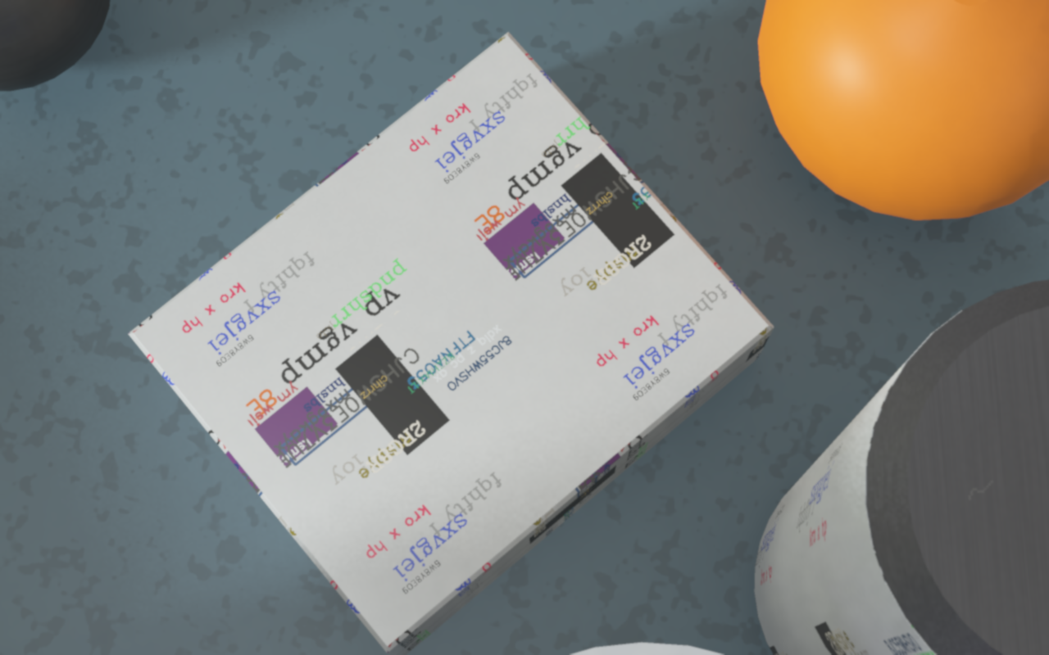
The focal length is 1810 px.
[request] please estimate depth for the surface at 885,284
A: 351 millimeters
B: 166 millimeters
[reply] A: 351 millimeters
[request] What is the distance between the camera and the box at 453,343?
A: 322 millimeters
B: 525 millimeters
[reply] A: 322 millimeters
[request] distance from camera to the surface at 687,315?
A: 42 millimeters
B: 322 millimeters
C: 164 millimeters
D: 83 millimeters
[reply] B: 322 millimeters
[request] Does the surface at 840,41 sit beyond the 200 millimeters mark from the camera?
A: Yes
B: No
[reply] A: Yes
